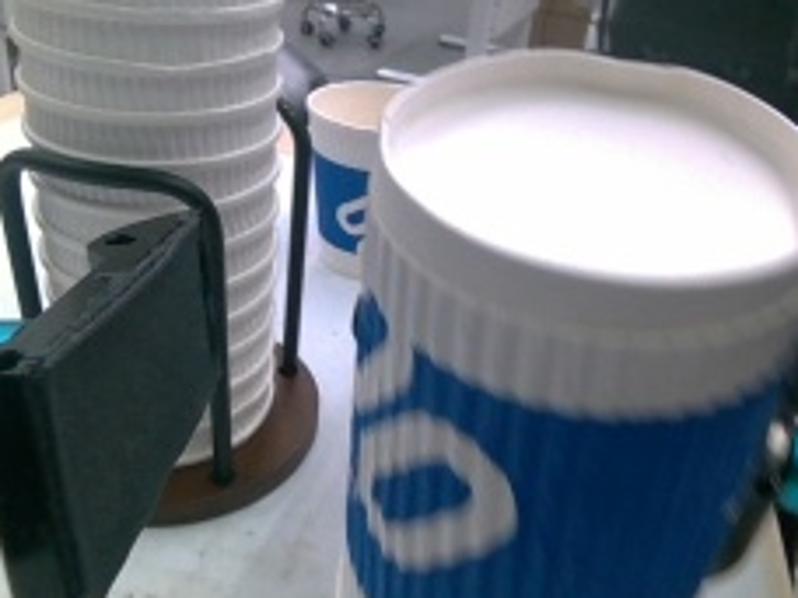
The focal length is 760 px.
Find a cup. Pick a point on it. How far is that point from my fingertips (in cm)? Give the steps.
Where the fingertips would meet: at (516, 294), depth ≈ 11.4 cm
Cup: at (344, 106), depth ≈ 41.5 cm
Forward = object depth - fingertip depth = 41.5 - 11.4 = 30.1 cm
Right of the fingertips ≈ -6.8 cm
Down from the fingertips ≈ -8.3 cm
Distance = sqrt(forward^2 + right^2 + down^2) = sqrt(30.1^2 + (-6.8)^2 + (-8.3)^2) = 32.0 cm
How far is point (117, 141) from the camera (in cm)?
21.4
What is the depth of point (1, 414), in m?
0.063
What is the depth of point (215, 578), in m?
0.246
